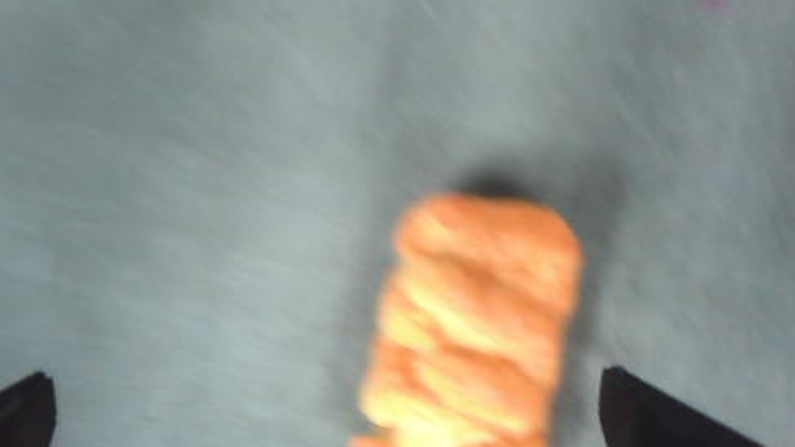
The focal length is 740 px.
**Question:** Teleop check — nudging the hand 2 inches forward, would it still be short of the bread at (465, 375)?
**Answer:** Yes.

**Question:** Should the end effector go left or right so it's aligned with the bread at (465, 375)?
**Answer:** right

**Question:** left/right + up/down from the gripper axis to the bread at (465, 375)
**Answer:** Right by 1.6 inches, down by 2.0 inches.

